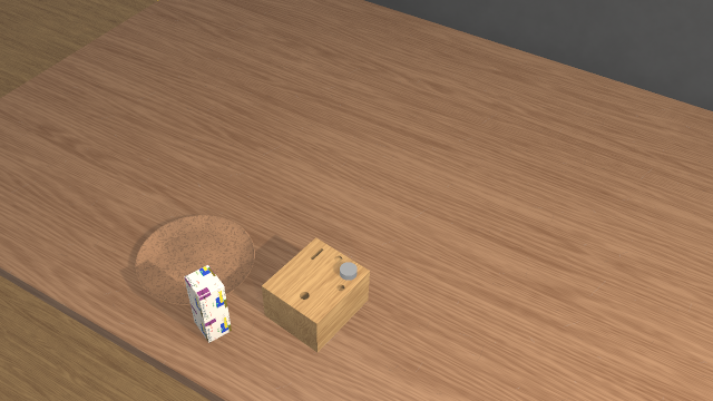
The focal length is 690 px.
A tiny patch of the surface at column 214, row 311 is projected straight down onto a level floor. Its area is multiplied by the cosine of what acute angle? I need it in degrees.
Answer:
90°
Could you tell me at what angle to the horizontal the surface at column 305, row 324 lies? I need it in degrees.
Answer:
90°
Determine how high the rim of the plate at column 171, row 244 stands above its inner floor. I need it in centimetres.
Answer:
1.0 cm
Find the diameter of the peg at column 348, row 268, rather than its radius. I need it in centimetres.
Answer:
2.4 cm
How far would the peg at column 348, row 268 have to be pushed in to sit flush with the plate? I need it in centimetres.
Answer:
1.0 cm
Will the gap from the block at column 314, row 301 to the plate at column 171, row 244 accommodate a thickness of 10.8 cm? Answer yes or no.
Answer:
no
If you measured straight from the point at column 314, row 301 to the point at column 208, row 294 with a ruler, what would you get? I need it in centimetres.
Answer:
13.7 cm
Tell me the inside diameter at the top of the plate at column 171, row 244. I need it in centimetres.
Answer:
17.1 cm
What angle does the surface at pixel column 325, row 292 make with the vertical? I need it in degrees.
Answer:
90°
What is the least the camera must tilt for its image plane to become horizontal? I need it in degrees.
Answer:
45°
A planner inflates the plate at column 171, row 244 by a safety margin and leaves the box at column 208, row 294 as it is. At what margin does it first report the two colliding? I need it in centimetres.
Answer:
0.8 cm
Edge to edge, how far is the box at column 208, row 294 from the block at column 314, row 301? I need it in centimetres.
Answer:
5.0 cm
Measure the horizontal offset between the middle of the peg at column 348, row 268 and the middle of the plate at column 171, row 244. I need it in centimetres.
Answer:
23.5 cm
